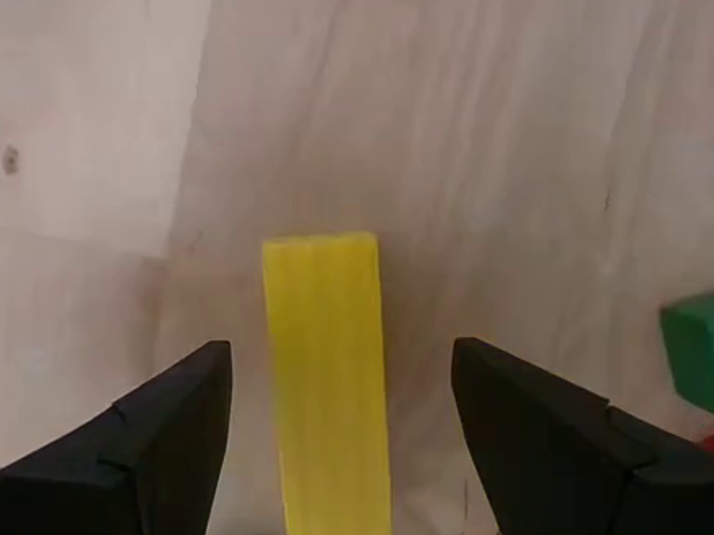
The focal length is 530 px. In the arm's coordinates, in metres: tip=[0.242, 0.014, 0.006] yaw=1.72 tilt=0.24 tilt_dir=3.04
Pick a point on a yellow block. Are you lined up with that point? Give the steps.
Yellow block: pixel (328, 391)
Spot straight below the gripper: (341, 372)
Offset right in the picture ~ -0.004 m
Offset up in the picture ~ -0.004 m
Picture right, in the arm's axes = (cos(yaw), sin(yaw)) = (cos(1.72), sin(1.72)) = (-0.149, 0.989)
Picture up, in the arm's axes = (-sin(yaw), cos(yaw)) = (-0.989, -0.149)
Move = offset right * picture right + offset up * picture up = -0.004 * (-0.149, 0.989) + (-0.004) * (-0.989, -0.149) = (0.005, -0.003) m
Goal = tip + move = (0.242, 0.014) + (0.005, -0.003) = (0.247, 0.011) m
Distance to move = sqrt(0.005**2 + (-0.003)**2) = 0.006 m
Lined up (within 0.02 m)? 0.006 < 0.02, so yes
